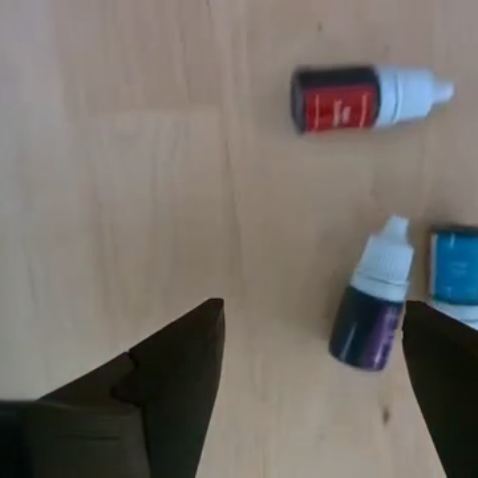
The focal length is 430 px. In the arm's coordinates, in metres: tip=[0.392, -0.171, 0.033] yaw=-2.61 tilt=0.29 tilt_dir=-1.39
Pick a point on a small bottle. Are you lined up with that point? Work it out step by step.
Small bottle: pixel (369, 312)
Spot straight below the gripper: (289, 289)
Error right in the picture ≈ 0.023 m
Error up in the picture ≈ -0.006 m
Picture right, in the arm's axes = (cos(yaw), sin(yaw)) = (cos(-2.61), sin(-2.61)) = (-0.862, -0.507)
Picture up, in the arm's axes = (-sin(yaw), cos(yaw)) = (0.507, -0.862)
Move = error right × picture right + error up × picture up = 0.023 × (-0.862, -0.507) + (-0.006) × (0.507, -0.862) = (-0.023, -0.006) m
New position = tip + move = (0.392, -0.171) + (-0.023, -0.006) = (0.369, -0.177) m
Distance to move = √((-0.023)² + (-0.006)²) = 0.024 m
Lined up (within 0.02 m)? 0.024 ≥ 0.02, so no
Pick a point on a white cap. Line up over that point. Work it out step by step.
White cap: pixel (381, 274)
Spot straight below the gripper: (289, 289)
Error right in the picture ≈ 0.027 m
Error up in the picture ≈ 0.007 m
Picture right, in the arm's axes = (cos(yaw), sin(yaw)) = (cos(-2.61), sin(-2.61)) = (-0.862, -0.507)
Picture up, in the arm's axes = (-sin(yaw), cos(yaw)) = (0.507, -0.862)
Move = error right × picture right + error up × picture up = 0.027 × (-0.862, -0.507) + 0.007 × (0.507, -0.862) = (-0.020, -0.020) m
New position = tip + move = (0.392, -0.171) + (-0.020, -0.020) = (0.372, -0.191) m
Distance to move = √((-0.020)² + (-0.020)²) = 0.028 m
Lined up before the move (within 0.02 m)? 0.028 ≥ 0.02, so no
